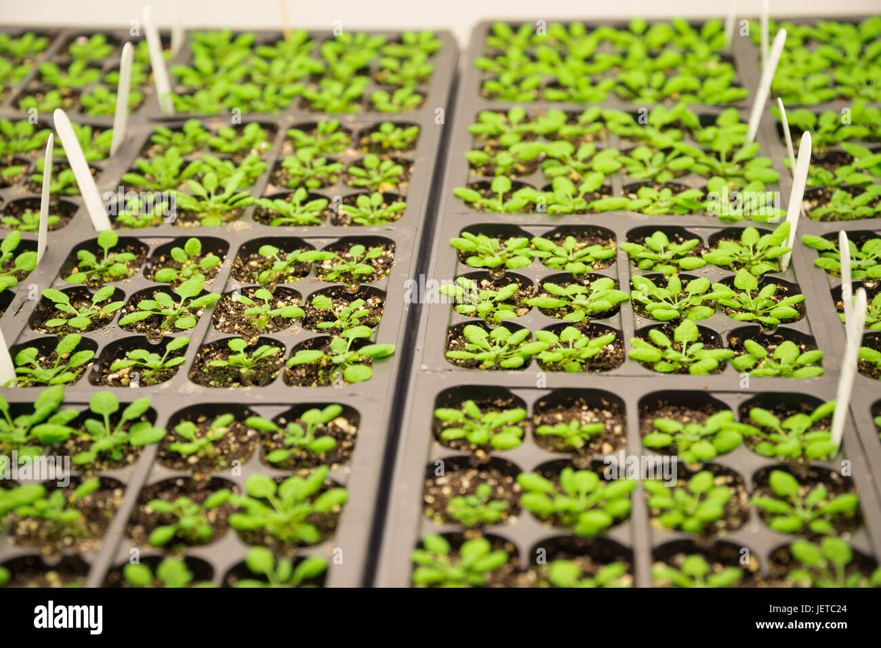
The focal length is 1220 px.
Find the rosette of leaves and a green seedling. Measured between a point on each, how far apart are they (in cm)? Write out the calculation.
Rosette of leaves: pixel (287, 506), depth ≈ 50.4 cm
Green seedling: pixel (577, 500), depth ≈ 50.4 cm
Difference across the image ≈ 12.0 cm
Depth difference = 50.4 − 50.4 = 0.0 cm
Distance = √(difference across the image² + depth difference²) = √(12.0² + 0.0²) = 12.0 cm
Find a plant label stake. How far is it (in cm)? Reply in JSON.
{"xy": [849, 369], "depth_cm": 50.2}
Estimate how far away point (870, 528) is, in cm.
49.0
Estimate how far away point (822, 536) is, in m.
0.49
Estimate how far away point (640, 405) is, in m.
0.55
